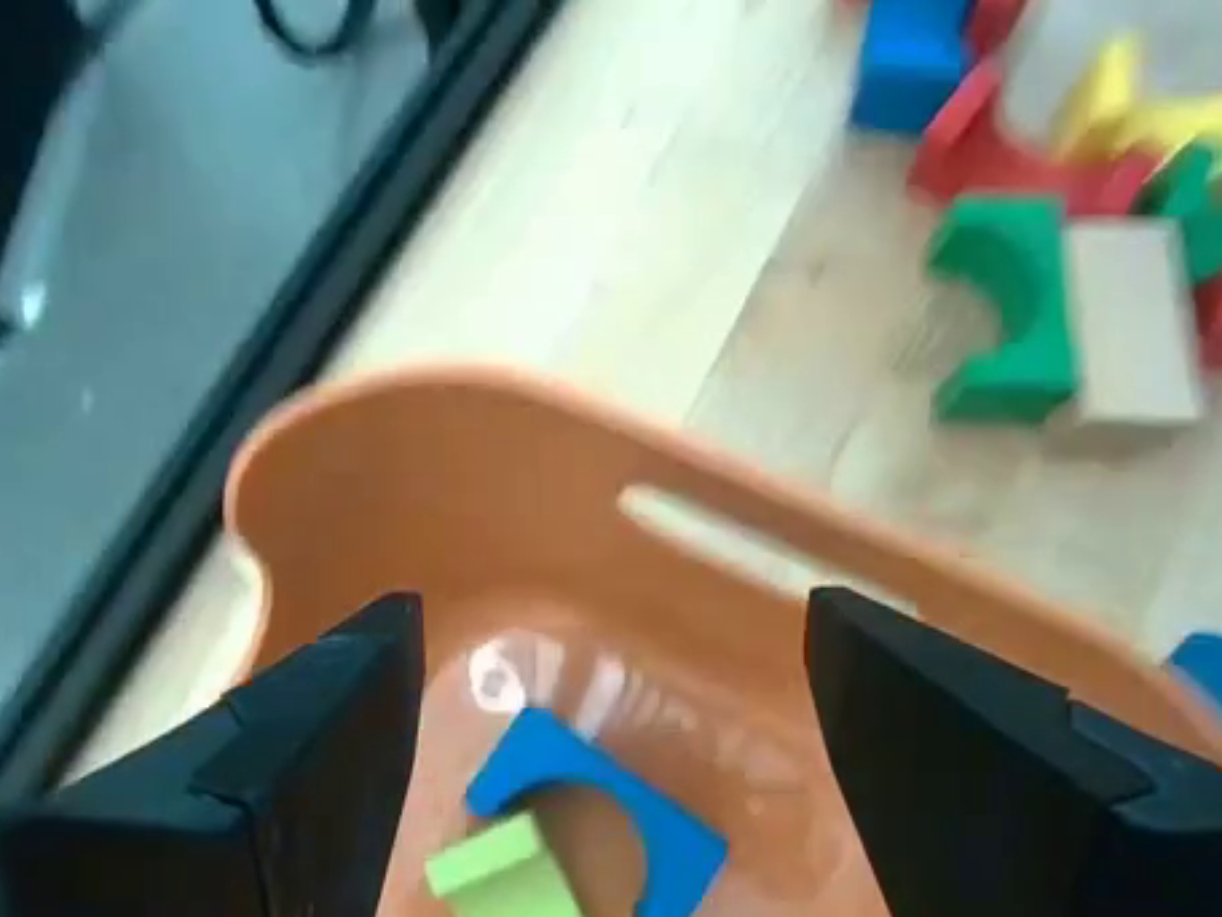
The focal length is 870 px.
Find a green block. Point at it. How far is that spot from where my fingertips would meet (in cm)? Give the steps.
Where the fingertips would meet: pixel (618, 643), depth ≈ 11.0 cm
Green block: pixel (998, 237), depth ≈ 25.2 cm
Forward = object depth − fingertip depth = 25.2 − 11.0 = 14.2 cm
Right of the fingertips ≈ 12.5 cm
Down from the fingertips ≈ -9.3 cm
Total distance = √(forward² + right² + down²) = √(14.2² + 12.5² + (-9.3)²) = 21.1 cm
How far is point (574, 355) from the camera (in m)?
0.280
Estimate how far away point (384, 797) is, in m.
0.088
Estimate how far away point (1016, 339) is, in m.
0.254
